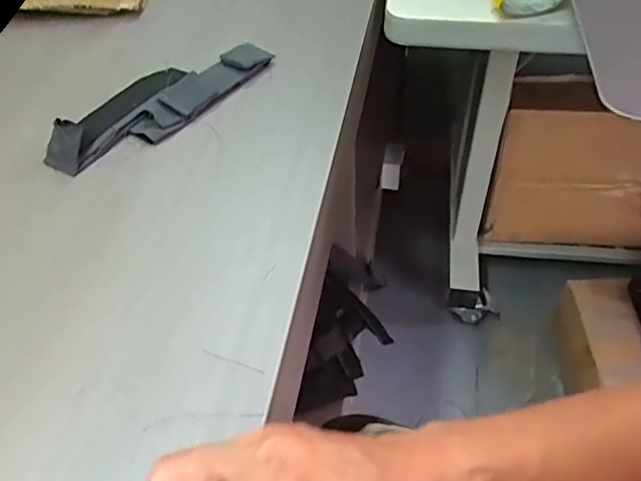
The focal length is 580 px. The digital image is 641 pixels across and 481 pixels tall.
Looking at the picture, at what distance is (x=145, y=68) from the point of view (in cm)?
71.8

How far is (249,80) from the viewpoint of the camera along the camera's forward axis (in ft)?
2.243

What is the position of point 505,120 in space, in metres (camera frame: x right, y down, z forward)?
(0.347, -0.225, 1.081)

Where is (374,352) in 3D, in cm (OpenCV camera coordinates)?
(10.8, 22.3, 114.7)

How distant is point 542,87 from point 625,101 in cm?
30.4

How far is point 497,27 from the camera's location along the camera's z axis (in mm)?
747

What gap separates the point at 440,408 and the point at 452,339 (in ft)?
0.484

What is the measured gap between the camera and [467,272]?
1.195 m

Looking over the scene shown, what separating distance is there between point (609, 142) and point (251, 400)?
95.7cm

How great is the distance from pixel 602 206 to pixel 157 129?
0.929m

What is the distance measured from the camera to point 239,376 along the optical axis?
0.434 metres

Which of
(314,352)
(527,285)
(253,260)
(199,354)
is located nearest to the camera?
(199,354)

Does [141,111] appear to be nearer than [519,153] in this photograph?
Yes

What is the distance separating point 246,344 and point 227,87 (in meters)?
0.333

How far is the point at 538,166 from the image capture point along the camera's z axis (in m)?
1.184

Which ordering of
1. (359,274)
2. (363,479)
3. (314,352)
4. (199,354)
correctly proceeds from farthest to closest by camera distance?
(359,274) → (314,352) → (199,354) → (363,479)

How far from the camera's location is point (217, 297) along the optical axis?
1.625 feet

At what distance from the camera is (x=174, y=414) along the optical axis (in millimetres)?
417

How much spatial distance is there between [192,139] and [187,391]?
0.298 m

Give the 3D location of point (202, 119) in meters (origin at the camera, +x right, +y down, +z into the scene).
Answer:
(-0.130, -0.133, 0.635)

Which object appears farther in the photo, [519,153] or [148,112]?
[519,153]

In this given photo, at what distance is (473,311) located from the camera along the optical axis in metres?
1.228

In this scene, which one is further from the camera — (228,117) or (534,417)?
(228,117)
